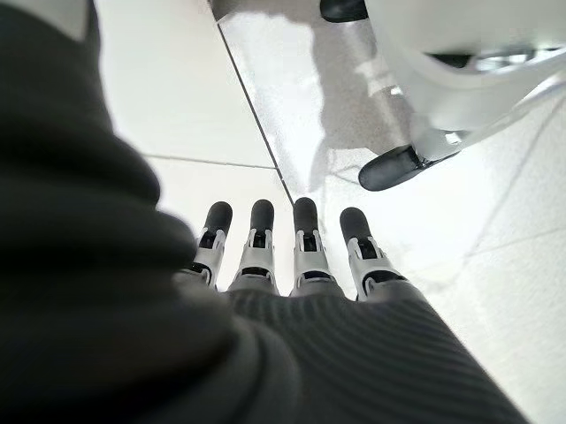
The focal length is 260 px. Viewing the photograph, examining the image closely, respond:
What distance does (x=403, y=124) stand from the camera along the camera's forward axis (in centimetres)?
46.7

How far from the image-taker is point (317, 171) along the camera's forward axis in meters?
0.52

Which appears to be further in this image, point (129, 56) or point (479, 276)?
point (479, 276)

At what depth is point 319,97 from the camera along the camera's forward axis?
0.51 meters

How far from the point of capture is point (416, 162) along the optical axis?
0.44m

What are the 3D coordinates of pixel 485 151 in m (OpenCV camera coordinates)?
(0.384, -0.109, 0.446)

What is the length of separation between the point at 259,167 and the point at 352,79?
0.829 ft

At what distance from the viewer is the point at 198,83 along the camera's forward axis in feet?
1.13

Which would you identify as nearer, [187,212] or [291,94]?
[187,212]

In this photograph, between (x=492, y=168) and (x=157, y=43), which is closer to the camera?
(x=157, y=43)

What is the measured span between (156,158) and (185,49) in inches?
8.31

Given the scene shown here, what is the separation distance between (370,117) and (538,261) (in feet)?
1.21

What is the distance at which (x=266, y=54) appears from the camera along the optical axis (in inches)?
20.99

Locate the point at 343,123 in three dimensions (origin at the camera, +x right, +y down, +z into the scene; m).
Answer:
(0.156, -0.174, 0.497)

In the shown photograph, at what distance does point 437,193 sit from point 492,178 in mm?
87

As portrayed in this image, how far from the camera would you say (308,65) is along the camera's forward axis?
0.51 meters

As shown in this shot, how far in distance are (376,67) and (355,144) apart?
0.14 m

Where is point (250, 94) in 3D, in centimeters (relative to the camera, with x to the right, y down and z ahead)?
(-2.2, -25.2, 54.5)

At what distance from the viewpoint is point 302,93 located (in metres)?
0.52

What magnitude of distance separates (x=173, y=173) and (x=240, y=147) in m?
0.17

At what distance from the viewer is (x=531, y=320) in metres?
0.42
